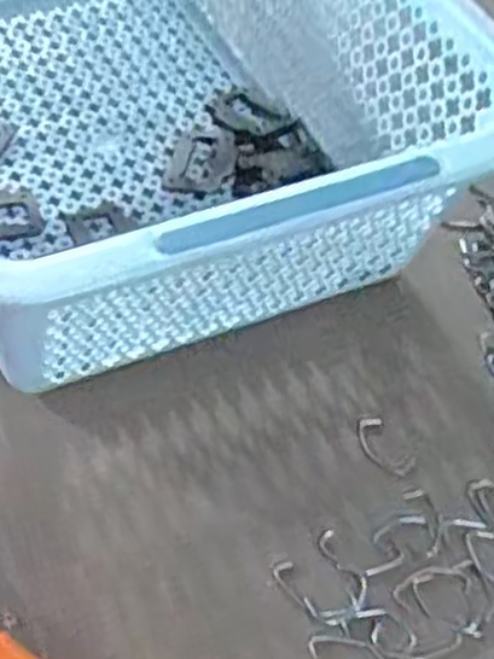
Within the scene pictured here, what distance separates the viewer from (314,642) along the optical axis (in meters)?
0.364

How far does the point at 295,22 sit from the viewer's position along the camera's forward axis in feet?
1.941

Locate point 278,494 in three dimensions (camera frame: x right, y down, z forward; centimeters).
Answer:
(1.5, 7.8, 40.5)

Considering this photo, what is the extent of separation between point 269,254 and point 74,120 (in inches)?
8.48

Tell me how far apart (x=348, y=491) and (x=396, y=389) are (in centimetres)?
7.0

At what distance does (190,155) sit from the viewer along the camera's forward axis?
1.833 ft

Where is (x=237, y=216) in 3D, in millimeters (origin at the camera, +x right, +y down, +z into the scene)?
(-5, -43, 350)

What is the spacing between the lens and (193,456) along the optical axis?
16.33 inches

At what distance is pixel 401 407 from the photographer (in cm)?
45.5

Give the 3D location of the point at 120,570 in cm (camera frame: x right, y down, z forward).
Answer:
(-5.6, 10.8, 36.9)

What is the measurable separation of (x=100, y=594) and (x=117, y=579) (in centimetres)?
1.0

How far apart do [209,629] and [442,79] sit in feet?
1.000

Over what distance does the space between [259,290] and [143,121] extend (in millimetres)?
190

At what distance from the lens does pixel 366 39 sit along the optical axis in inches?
20.74

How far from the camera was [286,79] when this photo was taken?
0.598 m

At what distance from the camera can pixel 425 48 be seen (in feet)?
1.614

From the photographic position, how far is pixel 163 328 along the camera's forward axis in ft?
1.387

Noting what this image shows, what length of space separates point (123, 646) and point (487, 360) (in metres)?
0.255
